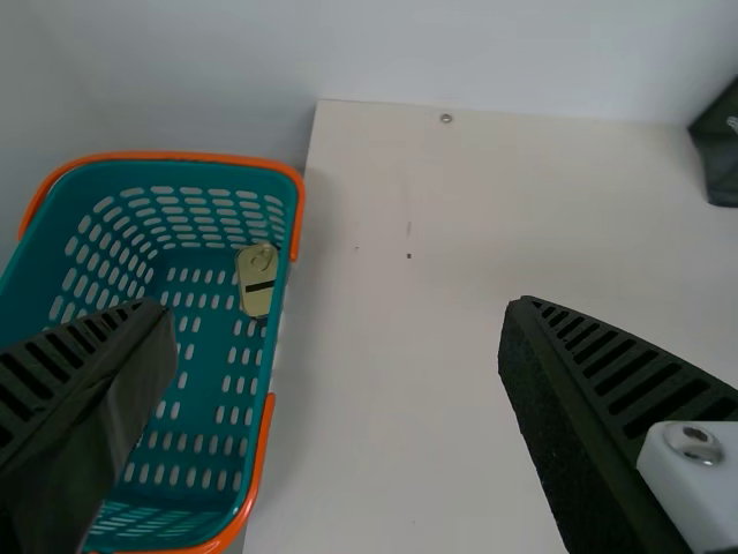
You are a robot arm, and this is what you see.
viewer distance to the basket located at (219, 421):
21.4 inches.
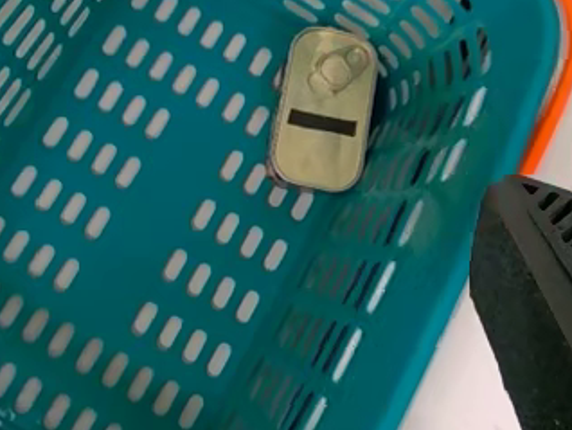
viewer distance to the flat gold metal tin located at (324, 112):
16.9 inches.
